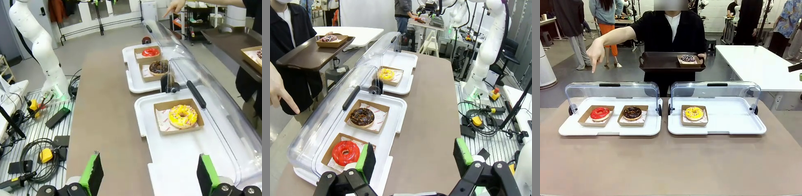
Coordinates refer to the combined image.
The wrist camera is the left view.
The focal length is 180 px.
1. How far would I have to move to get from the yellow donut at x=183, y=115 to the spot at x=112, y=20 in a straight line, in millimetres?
4100mm
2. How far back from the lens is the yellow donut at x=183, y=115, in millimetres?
566mm
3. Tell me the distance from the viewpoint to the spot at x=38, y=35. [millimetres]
817mm
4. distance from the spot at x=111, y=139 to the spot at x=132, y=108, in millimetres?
154mm
